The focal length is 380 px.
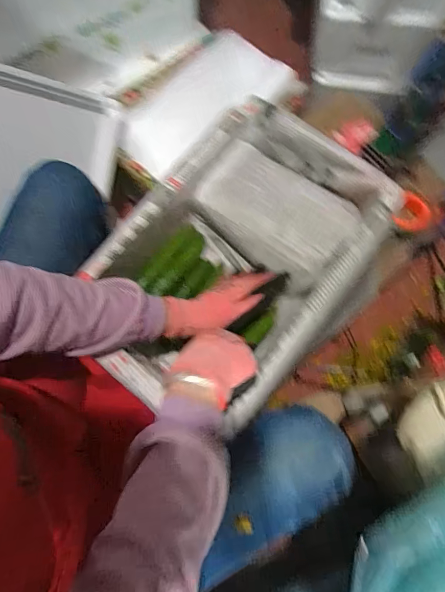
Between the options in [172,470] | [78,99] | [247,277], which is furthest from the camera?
[78,99]

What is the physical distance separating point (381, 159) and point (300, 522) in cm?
63.7

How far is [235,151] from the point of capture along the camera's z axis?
1.923ft

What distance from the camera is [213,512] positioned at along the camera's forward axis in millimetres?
312

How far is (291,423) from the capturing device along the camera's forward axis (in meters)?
0.428

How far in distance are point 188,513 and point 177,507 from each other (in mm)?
10

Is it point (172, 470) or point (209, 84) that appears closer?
point (172, 470)

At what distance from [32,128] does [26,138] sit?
0.022 meters

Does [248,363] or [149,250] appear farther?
[149,250]

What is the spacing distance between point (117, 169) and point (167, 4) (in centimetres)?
38.7

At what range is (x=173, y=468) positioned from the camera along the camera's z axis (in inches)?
12.44

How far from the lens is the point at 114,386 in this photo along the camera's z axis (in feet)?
1.976

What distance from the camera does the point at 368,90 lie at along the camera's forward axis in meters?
0.915

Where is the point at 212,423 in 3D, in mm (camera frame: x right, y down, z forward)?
(-9, 118, 350)

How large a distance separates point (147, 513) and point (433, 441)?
0.304 m

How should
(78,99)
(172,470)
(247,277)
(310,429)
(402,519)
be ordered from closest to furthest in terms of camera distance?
(402,519) → (172,470) → (310,429) → (247,277) → (78,99)

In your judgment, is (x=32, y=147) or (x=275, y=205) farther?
(x=32, y=147)

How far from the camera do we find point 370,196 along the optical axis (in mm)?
562

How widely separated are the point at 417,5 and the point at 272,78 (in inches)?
12.95

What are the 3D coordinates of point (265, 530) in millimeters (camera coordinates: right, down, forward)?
(46, 246, 400)

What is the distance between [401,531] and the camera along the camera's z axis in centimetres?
27.0

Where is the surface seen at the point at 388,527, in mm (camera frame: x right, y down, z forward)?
(119, 166, 274)

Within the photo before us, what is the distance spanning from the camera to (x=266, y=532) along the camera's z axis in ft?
1.317
